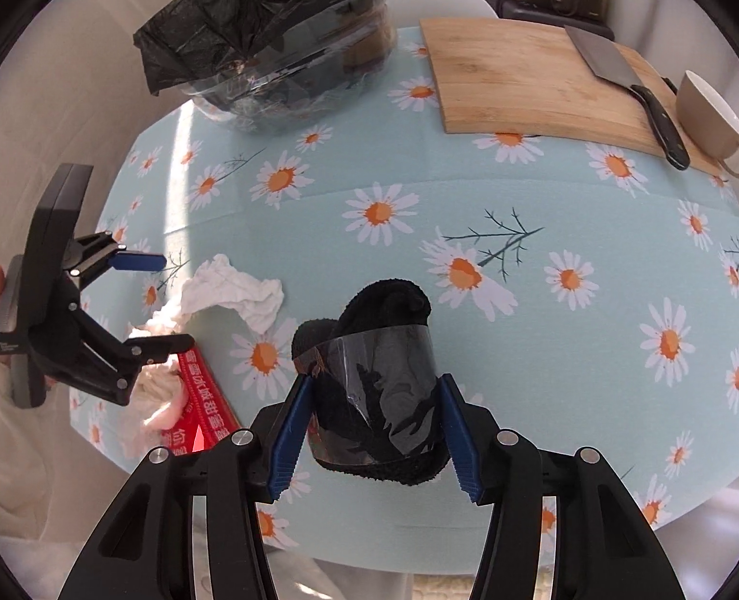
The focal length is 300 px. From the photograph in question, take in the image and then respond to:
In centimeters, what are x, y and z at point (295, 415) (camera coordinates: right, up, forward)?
(-2.4, -3.8, 9.1)

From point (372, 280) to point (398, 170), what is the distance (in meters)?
0.093

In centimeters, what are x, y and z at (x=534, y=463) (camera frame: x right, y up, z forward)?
(4.3, -4.2, 5.9)

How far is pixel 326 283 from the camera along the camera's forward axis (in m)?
0.204

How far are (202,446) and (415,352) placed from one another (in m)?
0.180

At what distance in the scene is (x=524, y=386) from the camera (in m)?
0.156

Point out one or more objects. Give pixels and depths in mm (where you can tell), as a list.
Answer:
- cleaver [631,85]
- wooden cutting board [525,79]: 194 mm
- cup [708,117]
- black bag [219,31]
- worktop [588,218]: 168 mm
- red printed wrapper [203,397]: 183 mm

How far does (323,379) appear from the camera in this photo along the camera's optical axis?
0.106 metres

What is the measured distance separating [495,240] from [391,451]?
0.150 metres

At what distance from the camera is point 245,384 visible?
7.90 inches

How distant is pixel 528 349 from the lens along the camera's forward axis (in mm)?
161

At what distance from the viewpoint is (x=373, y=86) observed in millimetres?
250

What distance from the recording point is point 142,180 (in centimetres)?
33.8

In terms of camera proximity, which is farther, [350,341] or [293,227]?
[293,227]

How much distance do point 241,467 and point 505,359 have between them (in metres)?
0.153

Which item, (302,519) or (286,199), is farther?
(286,199)

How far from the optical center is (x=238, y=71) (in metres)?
0.162

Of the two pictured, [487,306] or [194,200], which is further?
[194,200]
